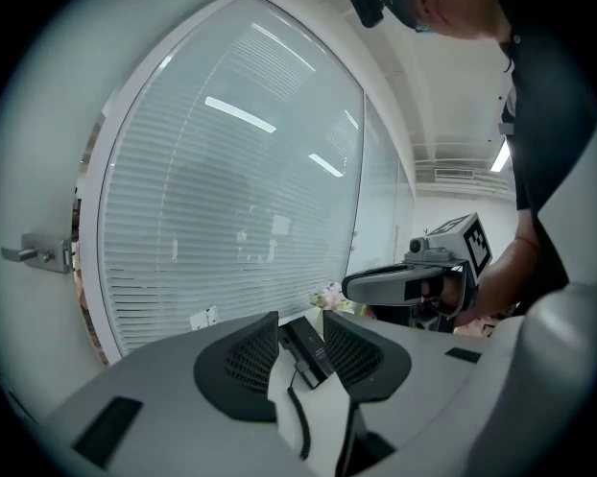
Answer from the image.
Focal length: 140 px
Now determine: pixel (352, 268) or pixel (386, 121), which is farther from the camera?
pixel (386, 121)
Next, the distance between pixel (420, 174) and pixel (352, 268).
147.5 inches
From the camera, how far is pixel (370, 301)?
4.9 inches
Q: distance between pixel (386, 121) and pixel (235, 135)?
66.3 inches
